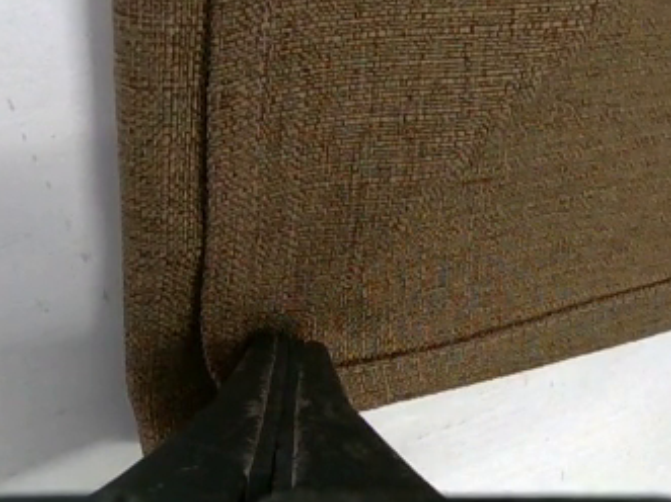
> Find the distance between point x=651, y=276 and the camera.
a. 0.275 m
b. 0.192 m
b
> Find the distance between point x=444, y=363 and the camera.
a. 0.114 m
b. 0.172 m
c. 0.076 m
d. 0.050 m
b
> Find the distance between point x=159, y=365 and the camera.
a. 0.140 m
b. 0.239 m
a
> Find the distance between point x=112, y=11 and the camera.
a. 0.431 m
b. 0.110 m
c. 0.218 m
b
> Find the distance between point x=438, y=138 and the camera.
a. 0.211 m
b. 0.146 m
b
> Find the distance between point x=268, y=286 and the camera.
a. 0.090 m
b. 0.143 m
b
